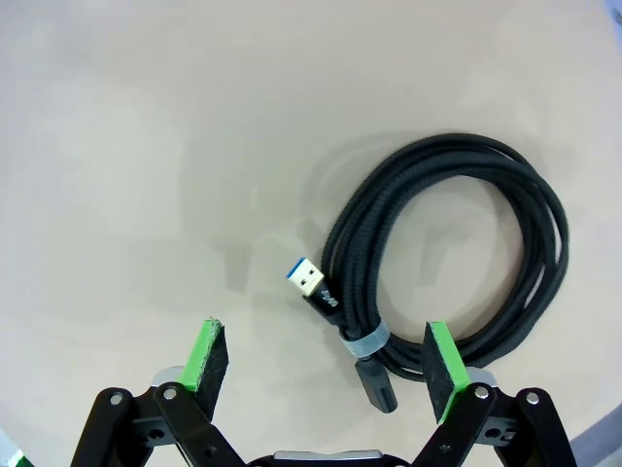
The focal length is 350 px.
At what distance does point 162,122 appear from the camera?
0.14 metres

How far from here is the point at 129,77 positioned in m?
0.14

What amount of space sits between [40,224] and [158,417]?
0.14m

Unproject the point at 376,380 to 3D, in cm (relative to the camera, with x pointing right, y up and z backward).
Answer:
(3.1, -6.6, -15.8)

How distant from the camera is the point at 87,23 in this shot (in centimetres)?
12.8

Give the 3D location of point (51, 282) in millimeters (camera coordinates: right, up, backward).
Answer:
(-155, -24, -167)

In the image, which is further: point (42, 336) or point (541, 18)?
point (42, 336)

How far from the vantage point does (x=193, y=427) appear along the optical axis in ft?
0.25

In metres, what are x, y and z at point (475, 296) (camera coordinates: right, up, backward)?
(0.087, -0.029, -0.171)

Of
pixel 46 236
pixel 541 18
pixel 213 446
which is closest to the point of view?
pixel 213 446

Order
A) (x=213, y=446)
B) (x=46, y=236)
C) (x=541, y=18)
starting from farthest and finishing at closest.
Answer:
(x=46, y=236), (x=541, y=18), (x=213, y=446)

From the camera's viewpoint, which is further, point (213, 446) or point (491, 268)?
point (491, 268)

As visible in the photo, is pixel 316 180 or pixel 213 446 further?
pixel 316 180

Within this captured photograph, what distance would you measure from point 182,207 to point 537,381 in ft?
0.80

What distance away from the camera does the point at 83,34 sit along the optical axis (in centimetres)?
12.9

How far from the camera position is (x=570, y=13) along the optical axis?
0.13 meters

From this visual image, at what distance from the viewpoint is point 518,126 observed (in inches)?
5.78

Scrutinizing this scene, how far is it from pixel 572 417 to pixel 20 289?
0.42m

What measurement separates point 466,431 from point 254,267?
0.12 m

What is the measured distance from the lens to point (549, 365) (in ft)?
0.62

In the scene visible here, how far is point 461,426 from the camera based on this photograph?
7.6 cm

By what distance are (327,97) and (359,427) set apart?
0.19 metres

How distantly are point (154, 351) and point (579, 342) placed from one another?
27.4 centimetres
